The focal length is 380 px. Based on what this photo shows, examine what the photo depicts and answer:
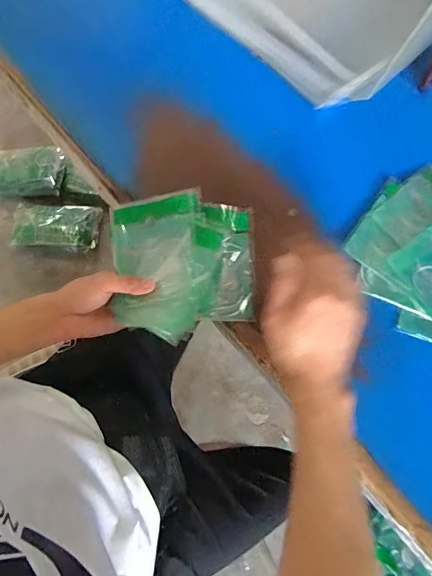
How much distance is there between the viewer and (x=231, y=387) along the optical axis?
1.152m

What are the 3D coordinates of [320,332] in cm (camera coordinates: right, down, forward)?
(9.2, 4.1, 37.2)

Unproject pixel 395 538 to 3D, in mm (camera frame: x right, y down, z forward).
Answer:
(327, 473, 770)

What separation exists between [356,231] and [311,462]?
291 mm

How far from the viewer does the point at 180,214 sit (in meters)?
0.449

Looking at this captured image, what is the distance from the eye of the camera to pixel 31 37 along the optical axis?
55.2cm

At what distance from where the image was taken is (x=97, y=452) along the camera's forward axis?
438 millimetres

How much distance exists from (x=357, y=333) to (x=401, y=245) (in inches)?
7.15

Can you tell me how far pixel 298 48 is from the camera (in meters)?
0.566

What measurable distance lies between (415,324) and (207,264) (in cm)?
26.1

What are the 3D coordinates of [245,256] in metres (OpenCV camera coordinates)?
(0.030, -0.039, 0.473)

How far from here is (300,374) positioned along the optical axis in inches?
14.73

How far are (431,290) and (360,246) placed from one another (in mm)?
97

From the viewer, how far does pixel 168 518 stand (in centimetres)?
52.6

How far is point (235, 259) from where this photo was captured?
0.471 metres

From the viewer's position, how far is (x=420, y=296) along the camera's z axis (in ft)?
1.621

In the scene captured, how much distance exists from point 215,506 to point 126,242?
0.424 m
